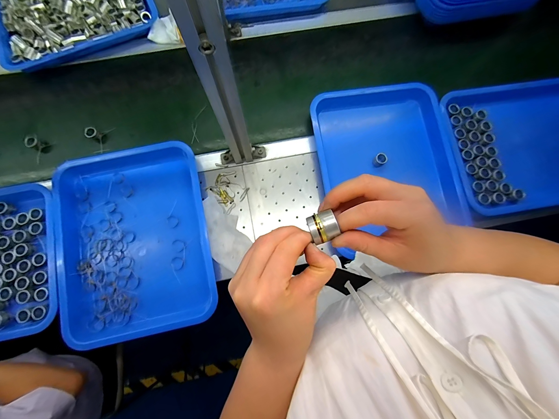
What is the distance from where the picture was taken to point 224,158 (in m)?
0.561

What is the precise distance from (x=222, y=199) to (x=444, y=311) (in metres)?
0.447

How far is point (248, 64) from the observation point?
62.0cm

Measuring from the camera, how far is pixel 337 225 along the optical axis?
19.6cm

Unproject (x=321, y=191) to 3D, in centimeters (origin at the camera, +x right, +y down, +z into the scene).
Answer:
(9.4, -4.0, 54.7)

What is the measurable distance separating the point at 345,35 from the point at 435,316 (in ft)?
2.364

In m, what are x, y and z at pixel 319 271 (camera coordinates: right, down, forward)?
(0.032, 0.049, 0.192)

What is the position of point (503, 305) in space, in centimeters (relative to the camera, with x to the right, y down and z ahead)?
(16.1, 6.9, 17.6)

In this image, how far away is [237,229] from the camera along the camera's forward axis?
20.99 inches

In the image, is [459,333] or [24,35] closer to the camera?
[459,333]

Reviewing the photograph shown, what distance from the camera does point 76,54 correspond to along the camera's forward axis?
23.54 inches

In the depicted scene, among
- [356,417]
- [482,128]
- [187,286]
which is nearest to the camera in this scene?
[356,417]

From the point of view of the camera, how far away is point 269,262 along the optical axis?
0.578 feet

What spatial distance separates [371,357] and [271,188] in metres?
0.417

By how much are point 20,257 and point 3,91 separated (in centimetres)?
41.8

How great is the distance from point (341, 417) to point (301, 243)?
11.7 cm

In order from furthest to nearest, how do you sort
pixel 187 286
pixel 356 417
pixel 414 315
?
pixel 187 286
pixel 414 315
pixel 356 417

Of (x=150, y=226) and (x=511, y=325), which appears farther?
(x=150, y=226)

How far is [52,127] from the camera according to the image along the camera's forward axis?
57.2cm

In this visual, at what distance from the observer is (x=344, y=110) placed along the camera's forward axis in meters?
0.577

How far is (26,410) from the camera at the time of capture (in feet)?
1.238

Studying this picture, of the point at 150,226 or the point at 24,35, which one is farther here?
the point at 24,35

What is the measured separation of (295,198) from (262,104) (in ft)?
0.816
